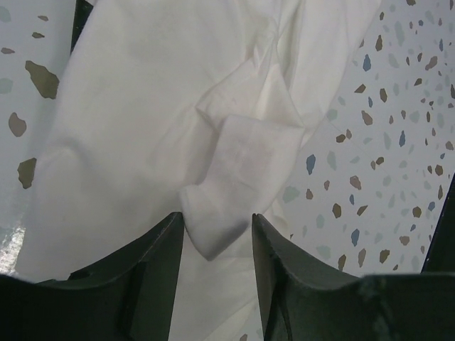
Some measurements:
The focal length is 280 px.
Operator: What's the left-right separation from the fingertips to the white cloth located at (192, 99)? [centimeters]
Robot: left 1.9 cm
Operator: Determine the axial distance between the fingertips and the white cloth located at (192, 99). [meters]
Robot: 0.086 m
